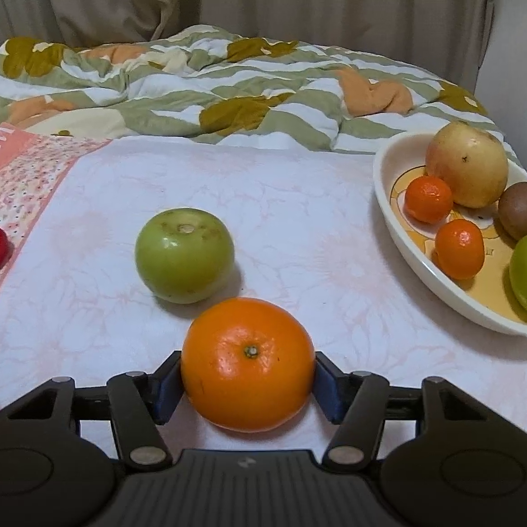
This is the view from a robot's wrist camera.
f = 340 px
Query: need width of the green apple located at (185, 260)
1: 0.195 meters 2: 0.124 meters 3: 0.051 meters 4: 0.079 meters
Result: 3
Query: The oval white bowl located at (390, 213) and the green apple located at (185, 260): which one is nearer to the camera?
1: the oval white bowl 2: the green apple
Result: 2
